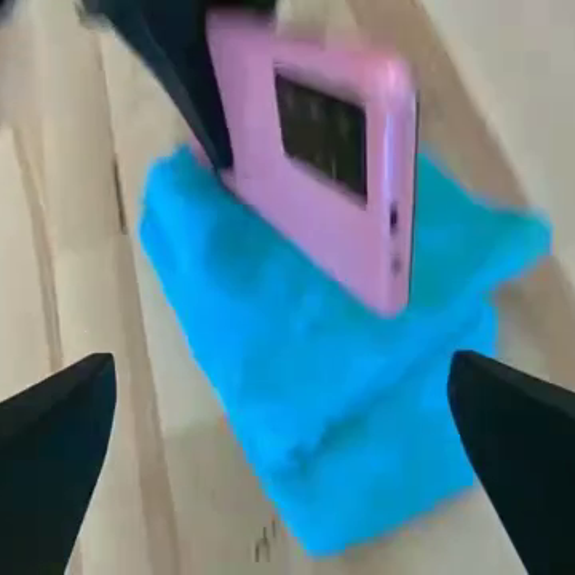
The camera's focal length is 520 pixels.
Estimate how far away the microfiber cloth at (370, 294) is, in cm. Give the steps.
Actual size ≈ 14.6 cm
Edge pixels: (207, 379), (531, 212)
Apparent size = sqrt((531 - 207)^2 + (379 - 212)^2) = 365 px
Depth = focal length * actual size / apparent size = 520 * 14.6 / 365 = 20.8 cm
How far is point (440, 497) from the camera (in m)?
0.186
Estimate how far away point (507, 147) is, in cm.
23.2
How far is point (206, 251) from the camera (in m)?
0.220
